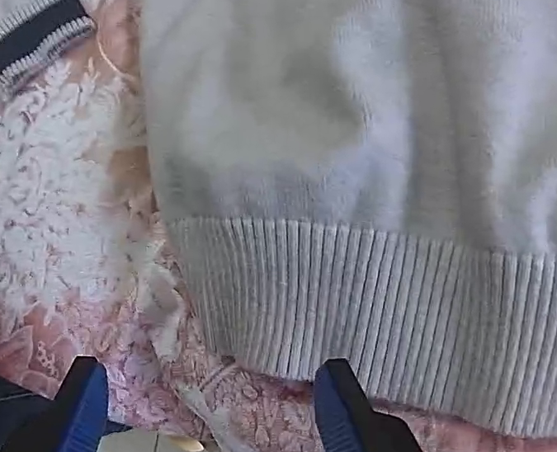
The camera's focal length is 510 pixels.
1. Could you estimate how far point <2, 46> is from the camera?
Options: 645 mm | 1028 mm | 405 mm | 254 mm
254 mm
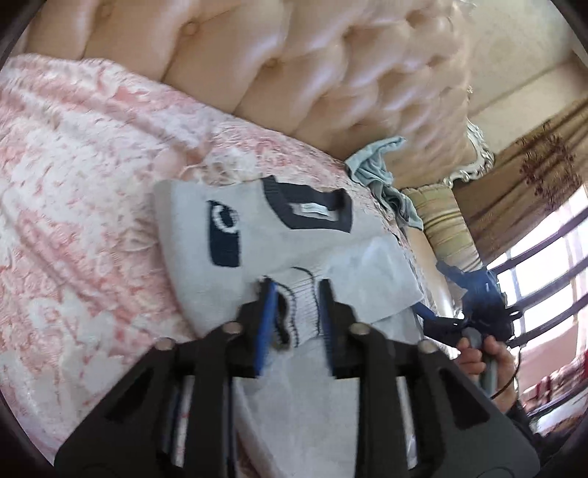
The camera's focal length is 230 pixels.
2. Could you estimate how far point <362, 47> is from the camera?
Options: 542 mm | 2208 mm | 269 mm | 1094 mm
269 mm
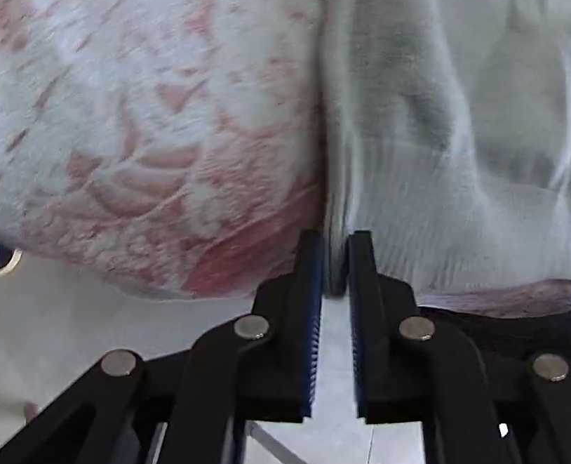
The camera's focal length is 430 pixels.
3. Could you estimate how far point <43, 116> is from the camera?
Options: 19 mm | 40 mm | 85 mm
85 mm
